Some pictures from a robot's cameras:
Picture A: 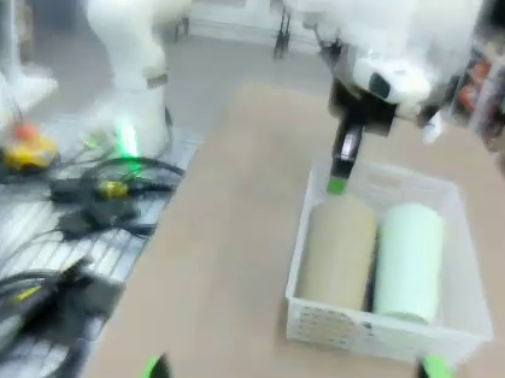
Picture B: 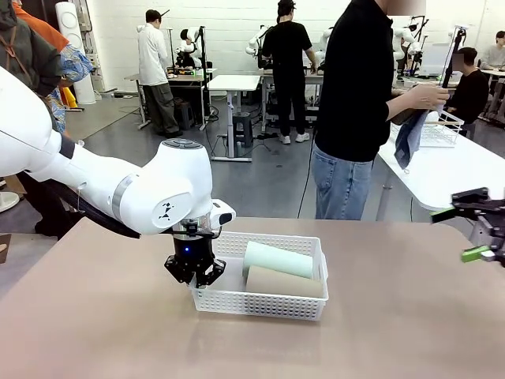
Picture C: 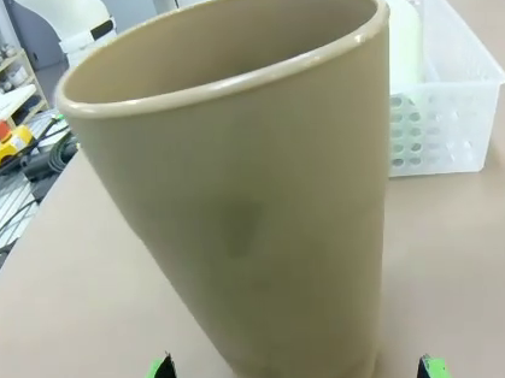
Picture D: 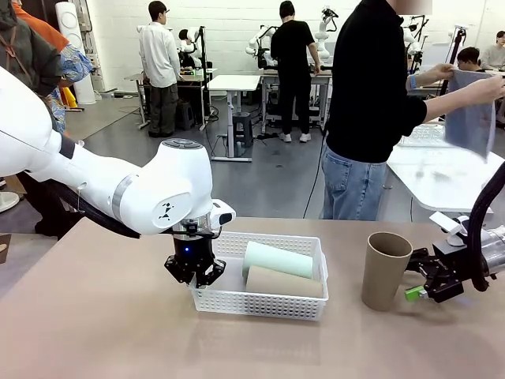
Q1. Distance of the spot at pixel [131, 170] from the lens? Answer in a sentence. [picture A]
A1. The spot at pixel [131, 170] sits about 0.866m away.

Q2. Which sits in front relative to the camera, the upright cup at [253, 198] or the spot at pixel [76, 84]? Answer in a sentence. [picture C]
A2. It's the upright cup at [253, 198].

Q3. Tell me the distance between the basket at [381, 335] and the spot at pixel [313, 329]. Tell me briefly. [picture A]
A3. About 0.069m apart.

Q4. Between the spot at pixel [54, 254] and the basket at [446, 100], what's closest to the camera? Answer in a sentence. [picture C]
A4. The basket at [446, 100] is nearer the lens.

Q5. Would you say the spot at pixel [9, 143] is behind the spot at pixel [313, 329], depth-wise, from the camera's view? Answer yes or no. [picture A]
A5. Yes.

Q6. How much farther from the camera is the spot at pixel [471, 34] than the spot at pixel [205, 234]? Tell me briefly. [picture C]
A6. Just about 0.185m.

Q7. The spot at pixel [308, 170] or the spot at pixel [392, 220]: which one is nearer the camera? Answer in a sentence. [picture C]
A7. The spot at pixel [308, 170] is nearer the lens.

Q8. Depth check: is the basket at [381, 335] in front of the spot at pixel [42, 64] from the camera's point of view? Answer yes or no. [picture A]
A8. Yes.

